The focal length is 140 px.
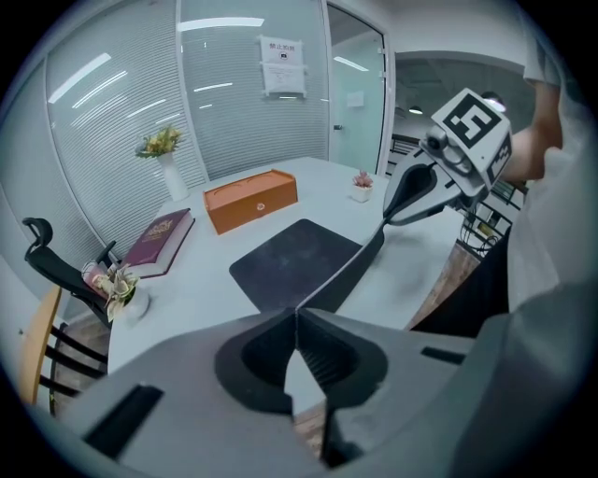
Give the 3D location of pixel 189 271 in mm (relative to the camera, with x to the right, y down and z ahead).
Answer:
(-220, 66, 241)

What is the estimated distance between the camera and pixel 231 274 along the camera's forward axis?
230mm

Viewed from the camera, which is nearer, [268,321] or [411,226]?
[268,321]

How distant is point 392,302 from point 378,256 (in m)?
0.09

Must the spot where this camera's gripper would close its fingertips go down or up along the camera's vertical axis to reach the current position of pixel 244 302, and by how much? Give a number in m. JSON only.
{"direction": "down", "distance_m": 0.042}

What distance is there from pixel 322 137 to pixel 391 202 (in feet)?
4.27

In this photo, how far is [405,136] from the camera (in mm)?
1450

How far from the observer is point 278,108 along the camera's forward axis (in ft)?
2.70

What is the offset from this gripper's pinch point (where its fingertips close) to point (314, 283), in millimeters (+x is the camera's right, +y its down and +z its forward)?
(18, 15, 99)

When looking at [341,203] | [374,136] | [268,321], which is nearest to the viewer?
[268,321]

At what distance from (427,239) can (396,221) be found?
192 millimetres

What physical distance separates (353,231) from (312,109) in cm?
123.7

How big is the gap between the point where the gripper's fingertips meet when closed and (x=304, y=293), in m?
0.09

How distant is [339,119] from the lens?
180.3 cm

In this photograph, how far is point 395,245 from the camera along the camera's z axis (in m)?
0.26

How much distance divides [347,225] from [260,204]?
0.22 metres

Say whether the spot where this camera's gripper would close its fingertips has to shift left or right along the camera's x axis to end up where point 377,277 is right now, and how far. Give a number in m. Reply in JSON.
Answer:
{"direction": "right", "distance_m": 0.122}

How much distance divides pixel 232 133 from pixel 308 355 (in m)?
1.17

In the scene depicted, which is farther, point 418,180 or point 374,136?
point 374,136

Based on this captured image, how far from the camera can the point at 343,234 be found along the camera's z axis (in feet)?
0.96

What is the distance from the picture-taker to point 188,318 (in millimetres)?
168

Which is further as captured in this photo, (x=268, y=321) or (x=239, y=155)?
(x=239, y=155)

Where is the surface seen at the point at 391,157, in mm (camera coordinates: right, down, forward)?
(1447, -1257, 1750)

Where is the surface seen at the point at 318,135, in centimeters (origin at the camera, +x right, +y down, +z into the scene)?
(18.4, -92.7, 109.2)

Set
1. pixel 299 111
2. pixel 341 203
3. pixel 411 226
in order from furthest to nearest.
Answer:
pixel 299 111 > pixel 341 203 > pixel 411 226

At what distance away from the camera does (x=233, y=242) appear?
0.30 meters

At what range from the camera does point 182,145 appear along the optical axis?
0.66 meters
